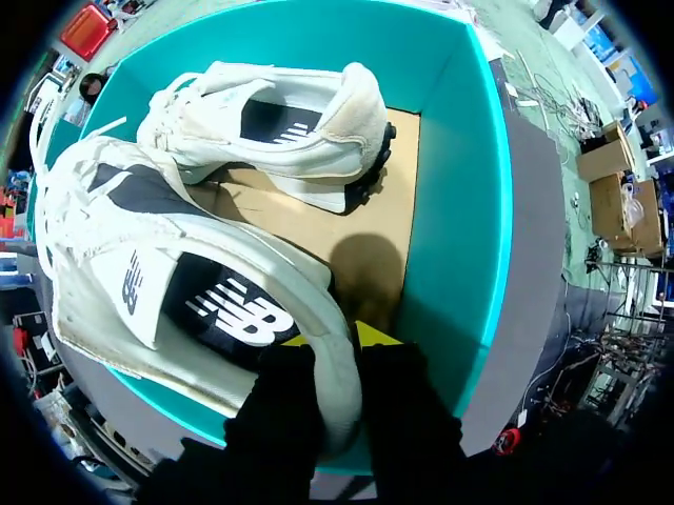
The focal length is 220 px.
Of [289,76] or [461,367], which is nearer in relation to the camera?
[461,367]

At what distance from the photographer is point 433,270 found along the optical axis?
0.471 ft

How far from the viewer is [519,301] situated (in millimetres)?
211

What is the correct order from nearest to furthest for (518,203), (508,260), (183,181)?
1. (508,260)
2. (183,181)
3. (518,203)

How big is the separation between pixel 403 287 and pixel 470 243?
11.2cm

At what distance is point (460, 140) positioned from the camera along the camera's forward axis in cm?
11.4

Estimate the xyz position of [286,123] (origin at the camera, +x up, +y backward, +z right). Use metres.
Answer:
(0.103, -0.170, -0.045)

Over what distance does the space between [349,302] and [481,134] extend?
17.6 cm

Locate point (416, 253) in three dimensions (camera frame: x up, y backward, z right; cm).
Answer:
(-0.9, -18.4, 6.6)

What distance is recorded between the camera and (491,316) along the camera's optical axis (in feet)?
0.241

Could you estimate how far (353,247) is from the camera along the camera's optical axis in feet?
0.688

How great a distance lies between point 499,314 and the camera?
0.240ft

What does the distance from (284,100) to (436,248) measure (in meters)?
0.171

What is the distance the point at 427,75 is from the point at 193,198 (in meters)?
0.275

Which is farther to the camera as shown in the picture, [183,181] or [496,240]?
[183,181]

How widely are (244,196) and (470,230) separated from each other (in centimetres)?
20.4

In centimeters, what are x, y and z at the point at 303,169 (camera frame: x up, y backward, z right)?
(4.6, -13.4, -2.2)

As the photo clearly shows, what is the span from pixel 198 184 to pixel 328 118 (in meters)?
0.195

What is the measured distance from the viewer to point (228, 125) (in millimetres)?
111

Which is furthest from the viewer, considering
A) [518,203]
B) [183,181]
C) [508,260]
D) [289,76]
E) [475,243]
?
[518,203]

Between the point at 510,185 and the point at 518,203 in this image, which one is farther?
the point at 518,203

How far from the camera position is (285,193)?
21.3cm

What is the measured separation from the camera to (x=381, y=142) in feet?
0.424
